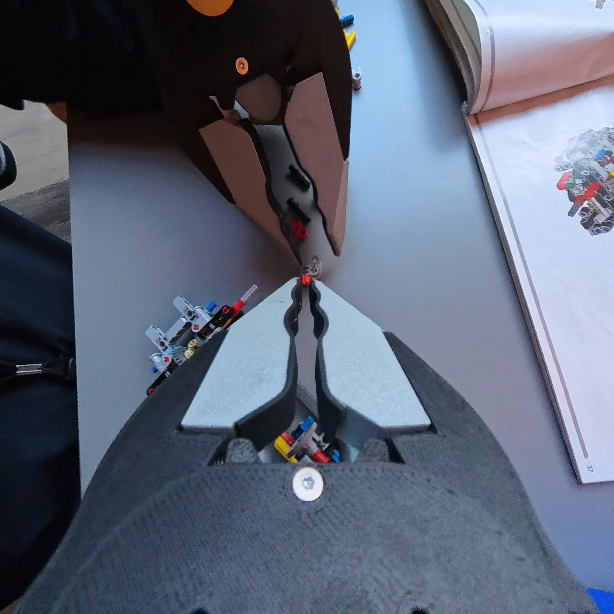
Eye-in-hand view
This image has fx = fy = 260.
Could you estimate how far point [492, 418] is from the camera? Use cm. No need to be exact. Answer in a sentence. Relative to the camera, point [492, 418] sits at a depth of 17 cm.
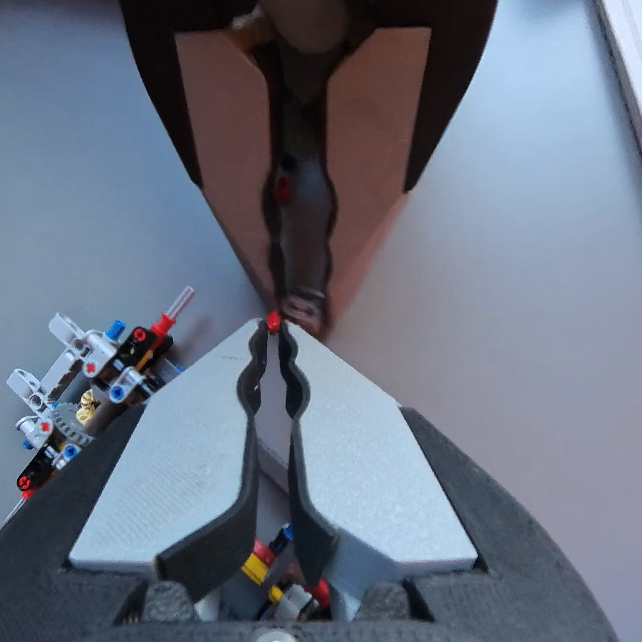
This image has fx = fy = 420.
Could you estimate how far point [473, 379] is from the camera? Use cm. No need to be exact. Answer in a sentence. Relative to the camera, point [473, 379] sits at a depth of 18 cm.
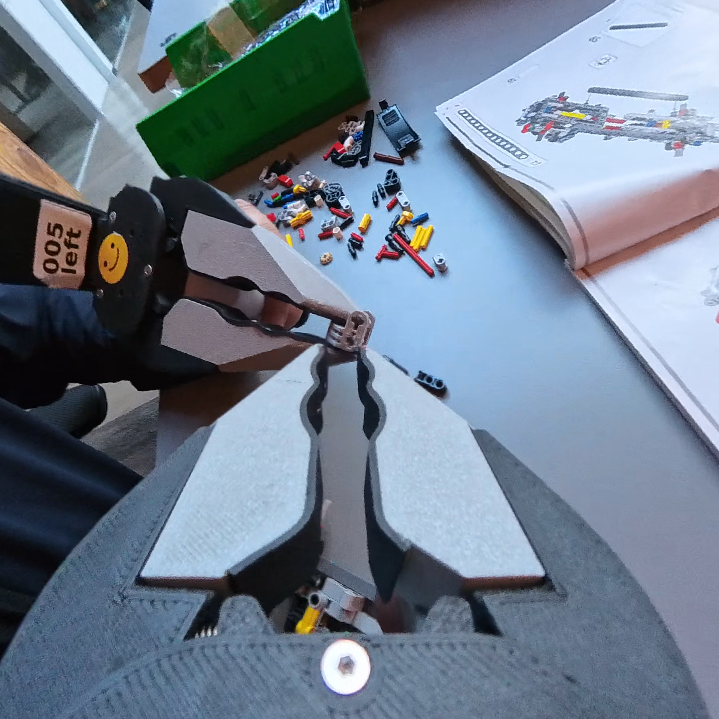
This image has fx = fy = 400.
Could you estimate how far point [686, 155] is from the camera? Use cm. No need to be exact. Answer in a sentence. Relative to the camera, point [686, 155] sits at a depth of 26 cm.
